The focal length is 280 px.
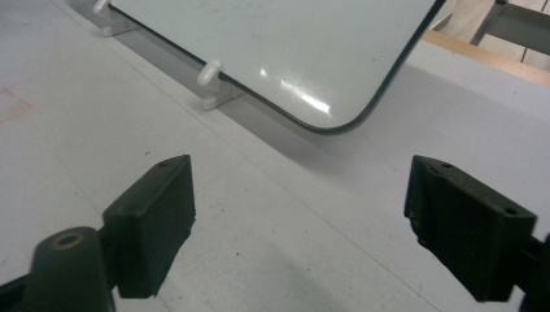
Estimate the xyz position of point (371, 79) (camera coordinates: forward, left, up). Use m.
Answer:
(0.172, -0.059, 0.046)

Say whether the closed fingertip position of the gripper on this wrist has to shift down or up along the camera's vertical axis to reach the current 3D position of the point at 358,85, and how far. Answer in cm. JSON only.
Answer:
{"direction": "up", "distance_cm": 5.0}

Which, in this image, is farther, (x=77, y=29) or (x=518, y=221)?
(x=77, y=29)

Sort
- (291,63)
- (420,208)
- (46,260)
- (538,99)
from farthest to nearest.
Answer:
1. (538,99)
2. (291,63)
3. (420,208)
4. (46,260)

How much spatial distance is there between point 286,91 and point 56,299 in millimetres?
167

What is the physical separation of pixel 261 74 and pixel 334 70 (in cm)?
5.2

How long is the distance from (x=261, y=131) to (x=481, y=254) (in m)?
0.17

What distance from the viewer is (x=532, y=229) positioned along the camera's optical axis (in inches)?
2.51

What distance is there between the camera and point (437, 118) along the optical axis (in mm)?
249

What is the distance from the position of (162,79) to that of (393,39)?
0.19 metres

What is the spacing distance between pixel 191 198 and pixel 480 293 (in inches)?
3.39

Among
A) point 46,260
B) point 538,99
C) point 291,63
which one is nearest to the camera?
point 46,260

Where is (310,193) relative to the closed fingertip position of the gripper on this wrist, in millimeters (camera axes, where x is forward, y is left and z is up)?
(71, -15, -18)

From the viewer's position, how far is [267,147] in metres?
0.21

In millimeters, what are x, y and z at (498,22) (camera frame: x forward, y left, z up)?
(1324, -1060, 628)

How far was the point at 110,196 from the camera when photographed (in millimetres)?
171

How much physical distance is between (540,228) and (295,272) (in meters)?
0.16

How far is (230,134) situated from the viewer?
21.4cm

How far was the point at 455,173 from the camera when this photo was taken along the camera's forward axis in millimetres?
82

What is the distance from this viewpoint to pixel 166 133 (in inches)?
8.28

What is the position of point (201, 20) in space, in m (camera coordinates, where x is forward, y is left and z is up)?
(0.232, 0.060, 0.112)

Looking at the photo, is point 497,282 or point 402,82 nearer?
point 497,282

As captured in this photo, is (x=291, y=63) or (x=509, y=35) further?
(x=509, y=35)

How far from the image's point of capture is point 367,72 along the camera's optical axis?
173mm

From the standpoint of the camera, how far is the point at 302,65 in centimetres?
19.0

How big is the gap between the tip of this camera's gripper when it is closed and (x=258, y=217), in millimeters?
67

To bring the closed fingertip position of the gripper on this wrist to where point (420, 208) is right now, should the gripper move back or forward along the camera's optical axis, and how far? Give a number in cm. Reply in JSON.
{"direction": "back", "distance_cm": 2.3}
